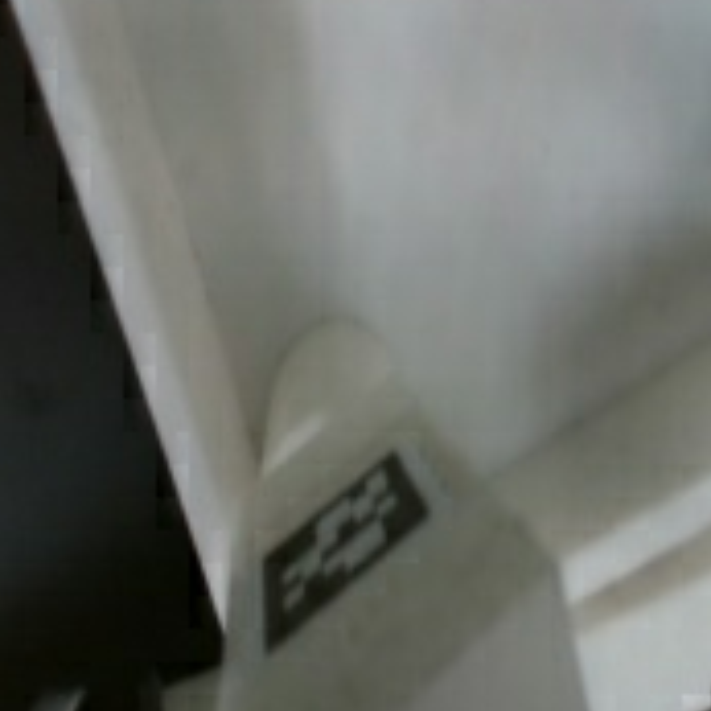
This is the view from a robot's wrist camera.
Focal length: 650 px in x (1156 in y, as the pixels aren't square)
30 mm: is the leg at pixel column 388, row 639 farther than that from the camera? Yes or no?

Yes.

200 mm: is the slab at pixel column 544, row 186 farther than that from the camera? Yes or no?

No.

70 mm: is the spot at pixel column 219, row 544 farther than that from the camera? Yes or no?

Yes.

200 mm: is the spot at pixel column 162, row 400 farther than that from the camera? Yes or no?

No.

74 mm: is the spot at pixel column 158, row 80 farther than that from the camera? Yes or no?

Yes.

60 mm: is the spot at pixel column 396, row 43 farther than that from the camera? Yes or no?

Yes.

